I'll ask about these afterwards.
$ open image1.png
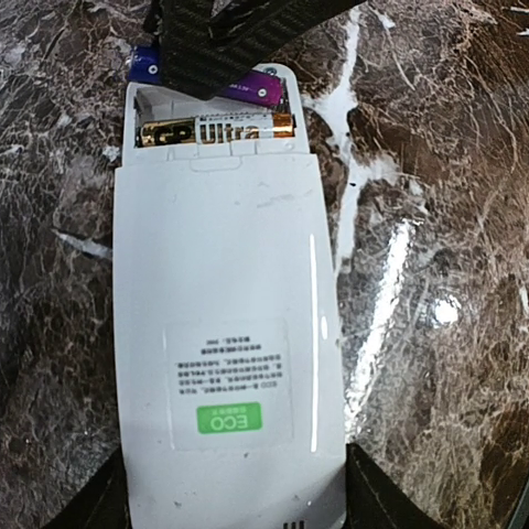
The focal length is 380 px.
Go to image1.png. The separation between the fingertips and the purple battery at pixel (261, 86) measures 10.4 centimetres.
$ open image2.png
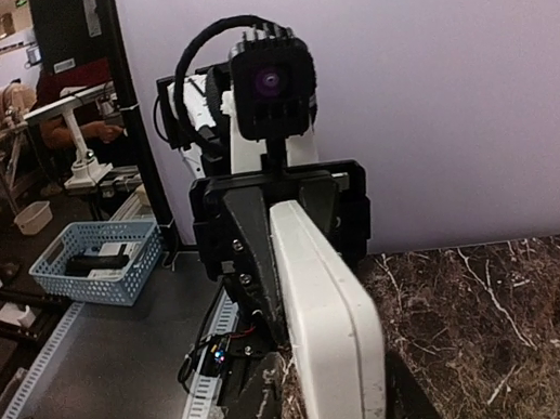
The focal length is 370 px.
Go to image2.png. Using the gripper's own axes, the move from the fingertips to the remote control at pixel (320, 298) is 0.3 centimetres to the left, 3.0 centimetres up and 0.2 centimetres back.
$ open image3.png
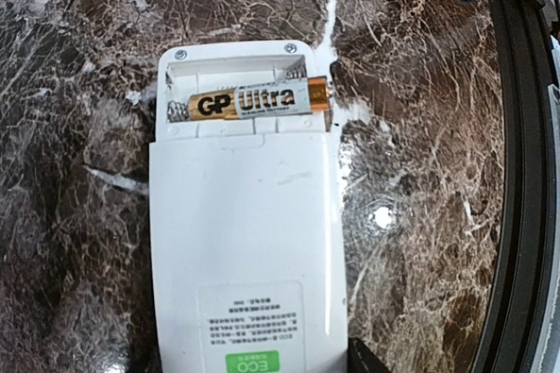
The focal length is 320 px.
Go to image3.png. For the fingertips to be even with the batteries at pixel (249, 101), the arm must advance 3.3 centimetres.
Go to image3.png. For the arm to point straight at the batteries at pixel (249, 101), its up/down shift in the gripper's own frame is 7.1 centimetres up.
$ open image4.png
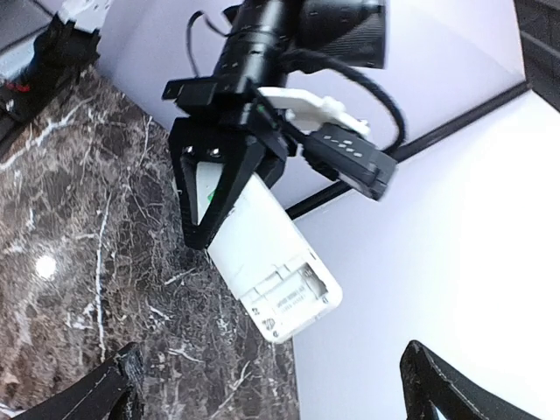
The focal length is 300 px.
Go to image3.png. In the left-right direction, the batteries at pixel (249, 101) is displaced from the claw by 0.3 centimetres to the left.
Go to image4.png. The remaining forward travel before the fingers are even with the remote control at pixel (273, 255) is 8.2 centimetres.
